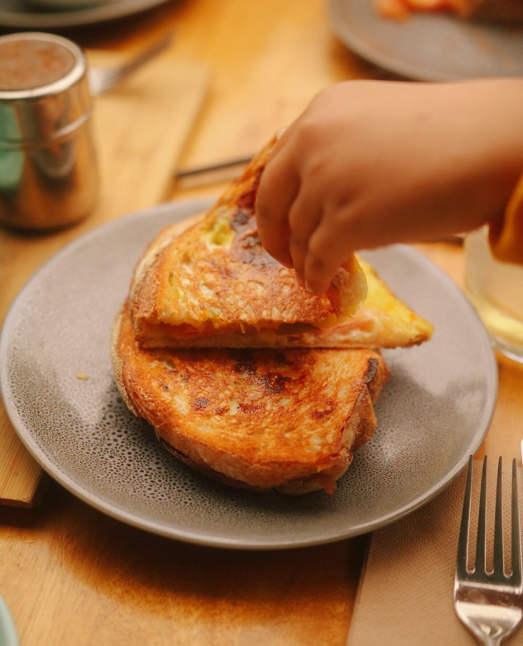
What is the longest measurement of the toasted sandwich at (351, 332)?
approximately 13.8 centimeters

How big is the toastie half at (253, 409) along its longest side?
approximately 11.1 centimeters

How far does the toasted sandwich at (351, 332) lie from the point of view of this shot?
approximately 46.1 centimeters

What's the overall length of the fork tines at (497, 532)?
approximately 4.9 centimeters

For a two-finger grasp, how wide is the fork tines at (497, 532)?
approximately 2.3 centimeters

